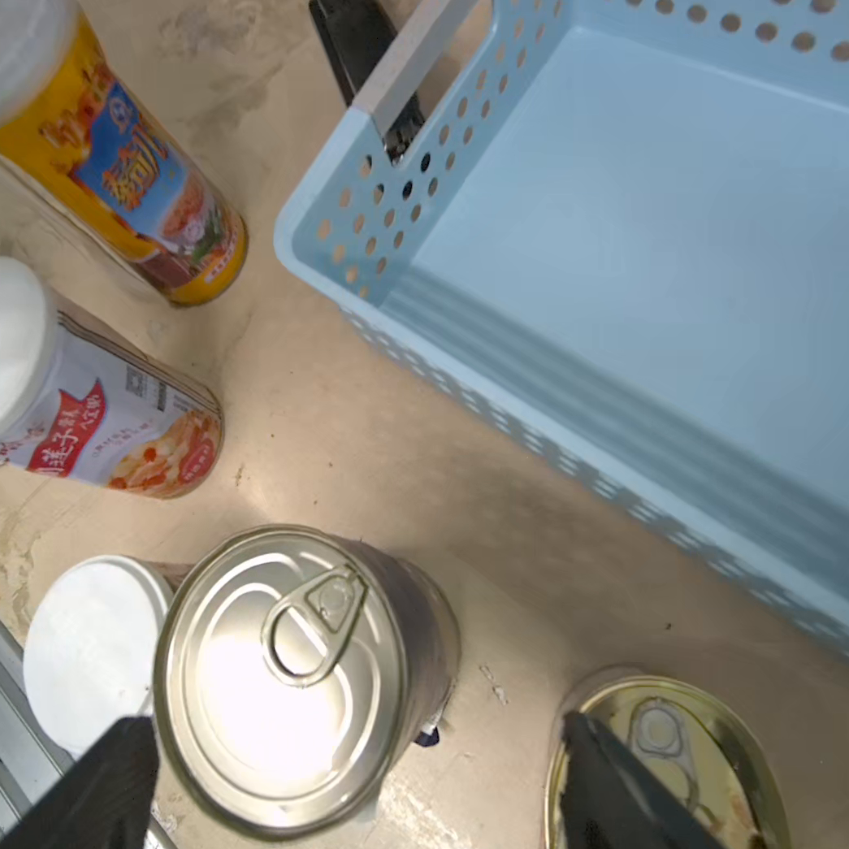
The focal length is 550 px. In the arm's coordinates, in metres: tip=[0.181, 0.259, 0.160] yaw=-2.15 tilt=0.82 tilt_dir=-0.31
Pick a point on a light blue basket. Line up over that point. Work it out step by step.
Light blue basket: pixel (747, 235)
Going straight down, the gripper lands at: (412, 717)
Error right in the picture ≈ 0.137 m
Error up in the picture ≈ 0.176 m
Picture right, in the arm's axes = (cos(yaw), sin(yaw)) = (cos(-2.15), sin(-2.15)) = (-0.547, -0.837)
Picture up, in the arm's axes = (-sin(yaw), cos(yaw)) = (0.837, -0.547)
Move = error right × picture right + error up × picture up = 0.137 × (-0.547, -0.837) + 0.176 × (0.837, -0.547) = (0.072, -0.211) m
Target = tip + move = (0.181, 0.259) + (0.072, -0.211) = (0.253, 0.048) m
Length of the move = √(0.072² + (-0.211)²) = 0.223 m
Lined up to begin with (within 0.02 m)? 0.223 ≥ 0.02, so no
